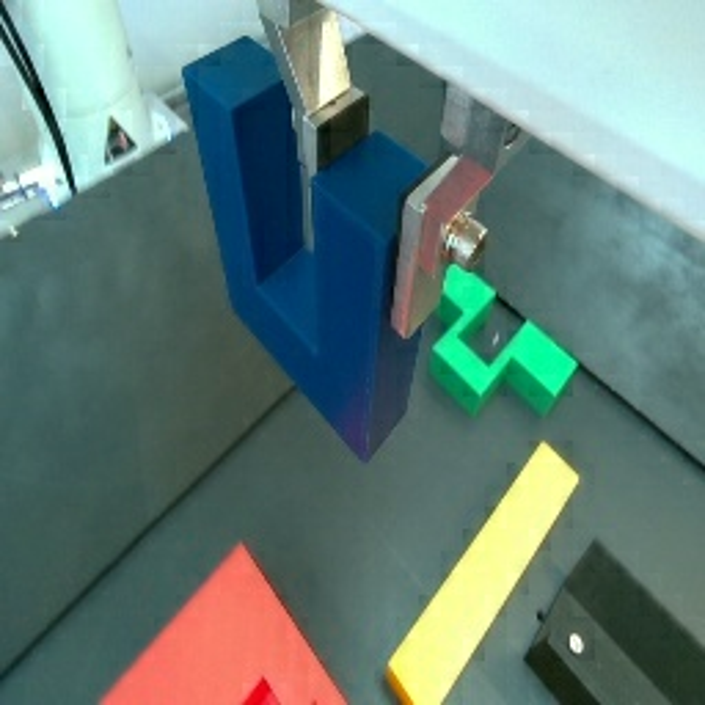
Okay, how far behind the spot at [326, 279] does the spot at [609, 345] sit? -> 30.5 cm.
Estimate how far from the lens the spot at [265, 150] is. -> 16.6 cm.
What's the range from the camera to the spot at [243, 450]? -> 41.7 cm.
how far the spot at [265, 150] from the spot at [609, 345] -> 42.4 cm.
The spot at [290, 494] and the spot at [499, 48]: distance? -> 36.5 cm.
